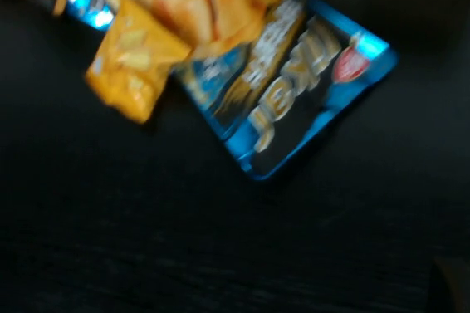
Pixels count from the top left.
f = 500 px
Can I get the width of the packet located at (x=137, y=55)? about 5.8 centimeters
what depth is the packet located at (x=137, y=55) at about 38.4 centimeters
